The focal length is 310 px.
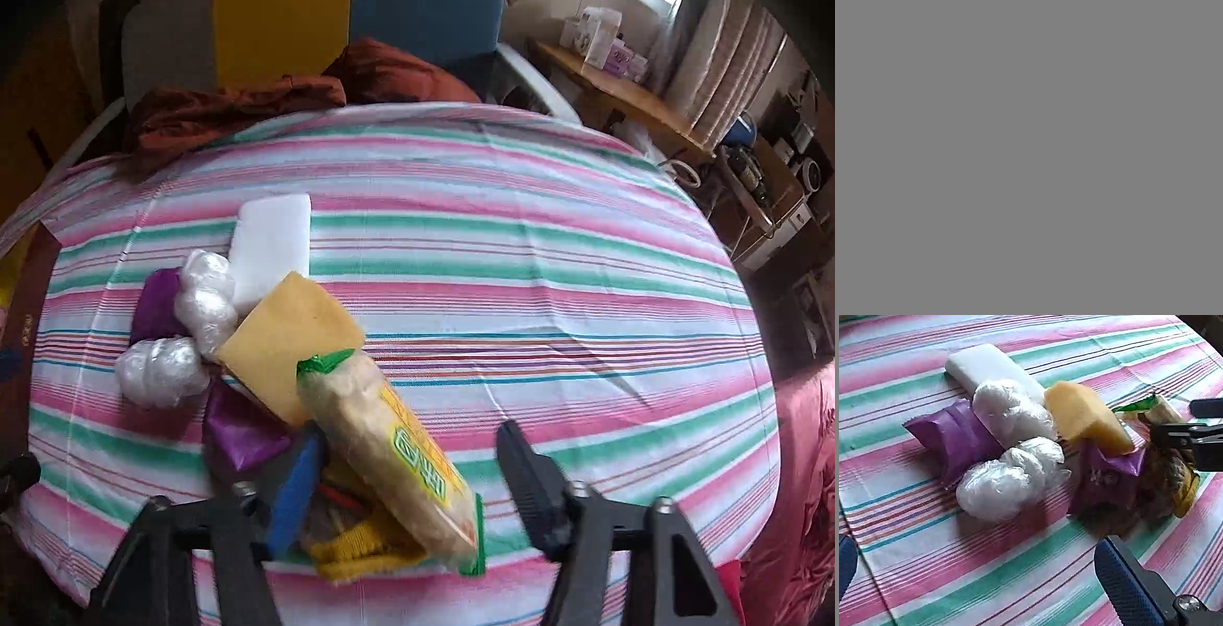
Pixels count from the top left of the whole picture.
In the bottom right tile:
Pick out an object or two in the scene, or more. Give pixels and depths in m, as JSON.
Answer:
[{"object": "striped sheet", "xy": [1026, 339], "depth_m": 0.351}]

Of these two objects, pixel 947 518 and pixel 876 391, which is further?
pixel 876 391

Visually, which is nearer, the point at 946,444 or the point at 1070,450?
the point at 946,444

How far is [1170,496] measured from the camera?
234 millimetres

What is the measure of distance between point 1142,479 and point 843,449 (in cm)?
23.1

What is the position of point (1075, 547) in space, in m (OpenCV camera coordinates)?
(0.033, 0.055, 0.217)

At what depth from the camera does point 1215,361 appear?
550mm

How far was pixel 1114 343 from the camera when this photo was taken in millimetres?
418

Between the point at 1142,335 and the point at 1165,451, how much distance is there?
336mm

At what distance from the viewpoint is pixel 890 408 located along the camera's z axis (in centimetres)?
23.1

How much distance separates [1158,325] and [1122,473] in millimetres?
473

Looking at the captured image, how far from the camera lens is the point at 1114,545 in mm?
111

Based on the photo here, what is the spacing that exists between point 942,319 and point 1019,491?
0.251 metres

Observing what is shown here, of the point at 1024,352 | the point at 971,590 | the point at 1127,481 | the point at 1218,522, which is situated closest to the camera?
the point at 971,590

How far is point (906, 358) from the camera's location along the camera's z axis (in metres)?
0.271

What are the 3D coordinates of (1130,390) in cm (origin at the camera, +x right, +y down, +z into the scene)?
(12.5, -9.5, 35.8)

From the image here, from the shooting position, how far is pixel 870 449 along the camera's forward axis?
8.07 inches

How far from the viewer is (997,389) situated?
0.222 metres
